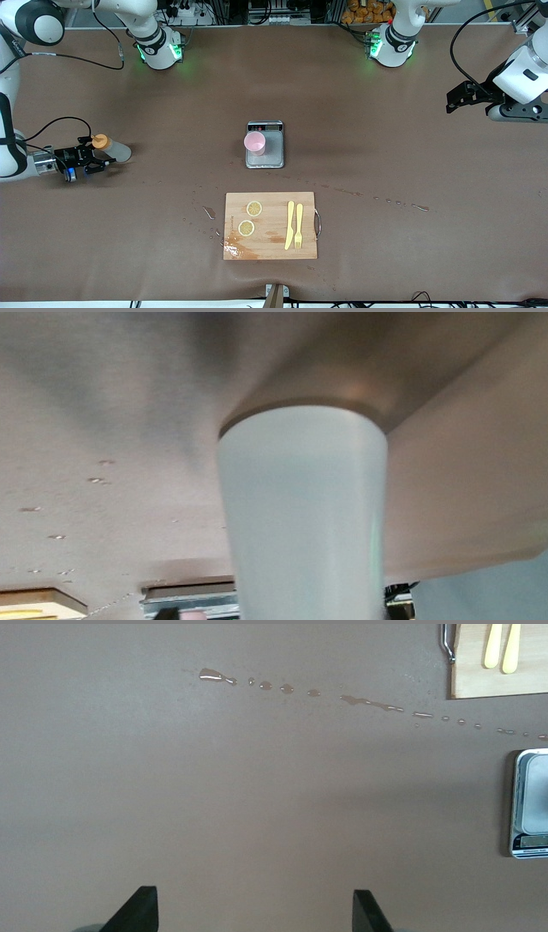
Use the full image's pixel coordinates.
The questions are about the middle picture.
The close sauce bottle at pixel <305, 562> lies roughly 4.3 centimeters from the fingertips.
